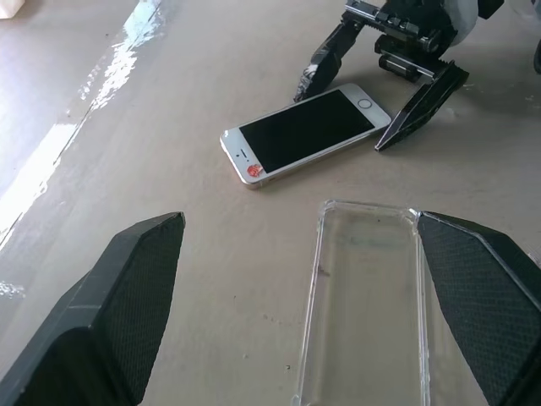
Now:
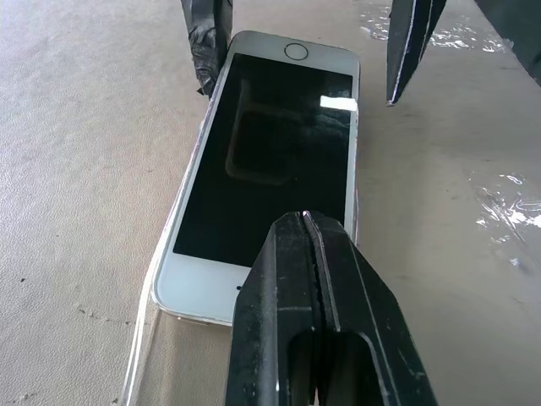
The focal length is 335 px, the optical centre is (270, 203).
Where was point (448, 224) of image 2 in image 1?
hidden
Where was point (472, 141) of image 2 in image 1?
[529, 217]
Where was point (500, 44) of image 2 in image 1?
out of view
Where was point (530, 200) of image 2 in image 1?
out of view
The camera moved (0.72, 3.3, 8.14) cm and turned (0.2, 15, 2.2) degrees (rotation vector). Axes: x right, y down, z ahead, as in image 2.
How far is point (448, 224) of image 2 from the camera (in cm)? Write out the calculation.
Same point in image 1: hidden, so can't triangulate
Depth by eye ~ 12.4 cm
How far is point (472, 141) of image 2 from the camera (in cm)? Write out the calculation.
Same point in image 1: (529, 217)
Lens distortion: small
With the camera's turn undone = (529, 217) rotated by (-0.2, -15, -2.2) degrees = (411, 209)
Shift in y = 209 - 141 = 68 px
Pixels from centre = 209 - 203 = 6 px
Depth = (focal length * move down - pixels from centre * move ahead) / shift = (335 * 3.3 - 6 * 8.14) / 68 = (1105.5 - 48.84) / 68 = 1056.66 / 68 = 15.5 cm
